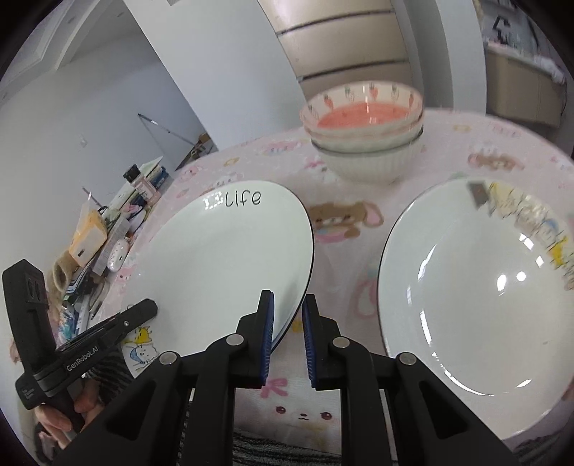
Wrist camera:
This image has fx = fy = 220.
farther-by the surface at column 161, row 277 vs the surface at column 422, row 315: 8.8 centimetres
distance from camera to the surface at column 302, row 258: 14.4 centimetres
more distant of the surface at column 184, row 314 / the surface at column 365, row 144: The surface at column 184, row 314
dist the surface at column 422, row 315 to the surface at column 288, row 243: 11.4 centimetres
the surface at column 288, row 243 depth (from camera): 17.2 centimetres
